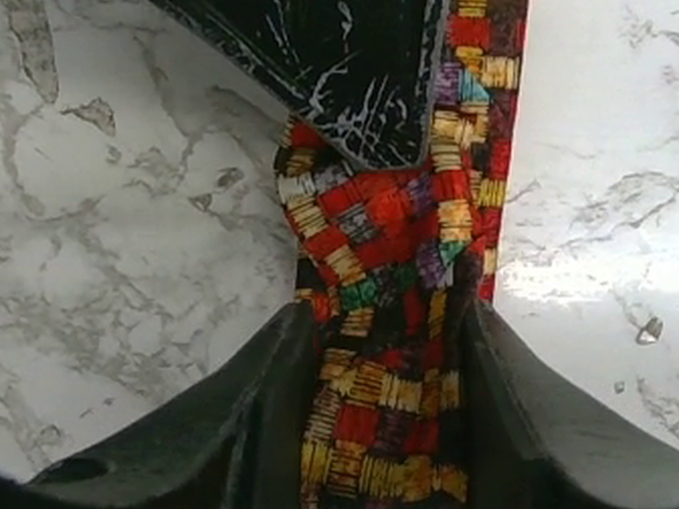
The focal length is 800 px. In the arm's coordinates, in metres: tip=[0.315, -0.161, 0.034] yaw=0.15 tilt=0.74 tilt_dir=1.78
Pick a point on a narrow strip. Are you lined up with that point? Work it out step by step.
Narrow strip: pixel (376, 481)
Going straight down, the gripper lands at: (386, 313)
Gap right in the image ≈ -0.001 m
Gap up in the image ≈ -0.028 m
Image right, in the arm's axes = (cos(yaw), sin(yaw)) = (cos(0.15), sin(0.15)) = (0.989, 0.149)
Image up, in the arm's axes = (-sin(yaw), cos(yaw)) = (-0.149, 0.989)
Move = gap right * image right + gap up * image up = -0.001 * (0.989, 0.149) + (-0.028) * (-0.149, 0.989) = (0.003, -0.028) m
New position = tip + move = (0.315, -0.161) + (0.003, -0.028) = (0.318, -0.189) m
Distance to move = sqrt(0.003^2 + (-0.028)^2) = 0.028 m
Lined up (within 0.02 m)? 0.028 >= 0.02, so no
